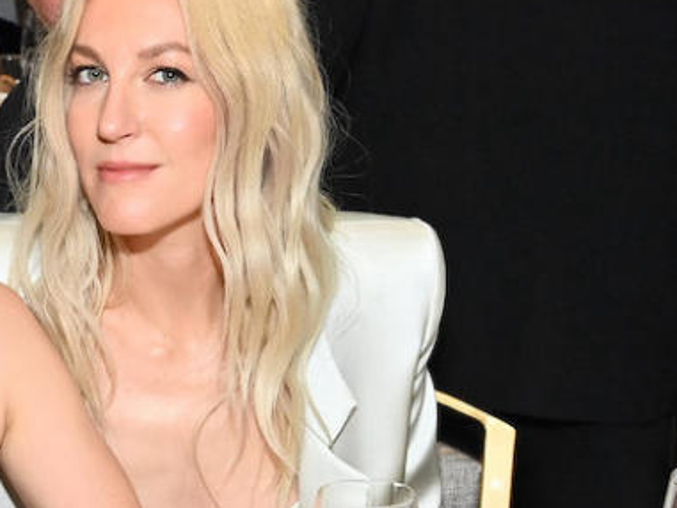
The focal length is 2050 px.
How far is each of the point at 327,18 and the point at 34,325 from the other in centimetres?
98

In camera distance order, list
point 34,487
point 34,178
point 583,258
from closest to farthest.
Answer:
point 34,487 → point 34,178 → point 583,258

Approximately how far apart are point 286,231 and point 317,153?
10 cm

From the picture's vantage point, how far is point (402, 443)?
8.28 ft

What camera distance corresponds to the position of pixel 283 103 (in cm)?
247

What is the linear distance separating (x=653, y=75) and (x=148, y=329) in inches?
37.9

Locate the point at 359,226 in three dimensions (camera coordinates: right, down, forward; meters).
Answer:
(0.03, -0.03, 2.64)

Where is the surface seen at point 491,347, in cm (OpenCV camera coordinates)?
(23, 14, 313)

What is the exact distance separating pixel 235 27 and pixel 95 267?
13.0 inches

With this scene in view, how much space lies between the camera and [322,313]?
2.48 m

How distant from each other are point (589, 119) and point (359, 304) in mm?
663

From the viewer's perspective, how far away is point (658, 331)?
3.17 metres

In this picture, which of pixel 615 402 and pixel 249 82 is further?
pixel 615 402

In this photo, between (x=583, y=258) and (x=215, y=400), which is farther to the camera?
(x=583, y=258)

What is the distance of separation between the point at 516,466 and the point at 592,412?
0.17 m

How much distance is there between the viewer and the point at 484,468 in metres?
2.43

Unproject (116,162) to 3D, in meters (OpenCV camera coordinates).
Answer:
(-0.26, -0.11, 2.37)

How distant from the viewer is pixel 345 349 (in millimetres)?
2530

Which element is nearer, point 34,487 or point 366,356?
point 34,487

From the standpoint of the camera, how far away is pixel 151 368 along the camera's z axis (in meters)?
2.45

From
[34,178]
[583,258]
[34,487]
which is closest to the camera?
[34,487]

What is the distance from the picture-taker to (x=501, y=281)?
309cm

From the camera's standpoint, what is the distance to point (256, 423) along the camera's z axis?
2.42 m
